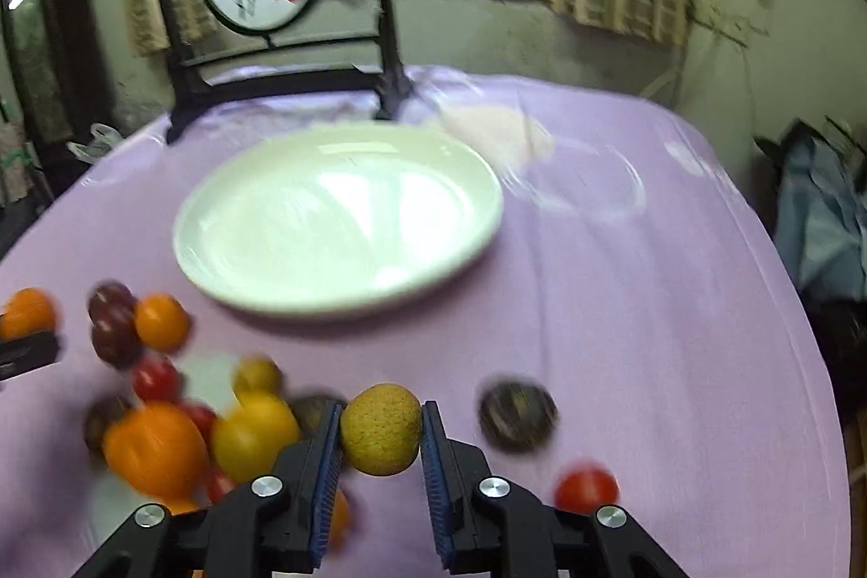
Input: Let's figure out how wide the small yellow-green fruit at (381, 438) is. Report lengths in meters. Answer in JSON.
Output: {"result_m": 0.022}
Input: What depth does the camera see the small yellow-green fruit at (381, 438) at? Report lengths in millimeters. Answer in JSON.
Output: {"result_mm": 99}
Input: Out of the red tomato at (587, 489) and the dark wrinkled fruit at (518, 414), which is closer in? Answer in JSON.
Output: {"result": "red tomato"}
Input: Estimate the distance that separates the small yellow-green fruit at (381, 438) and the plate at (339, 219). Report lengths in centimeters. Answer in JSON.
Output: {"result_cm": 23.8}
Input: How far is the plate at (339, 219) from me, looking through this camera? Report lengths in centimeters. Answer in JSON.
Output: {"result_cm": 30.8}
